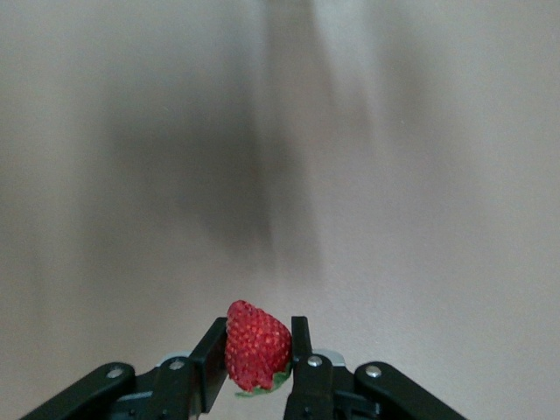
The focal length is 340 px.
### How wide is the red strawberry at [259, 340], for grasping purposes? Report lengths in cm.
2.6

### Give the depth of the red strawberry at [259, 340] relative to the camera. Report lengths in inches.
5.0

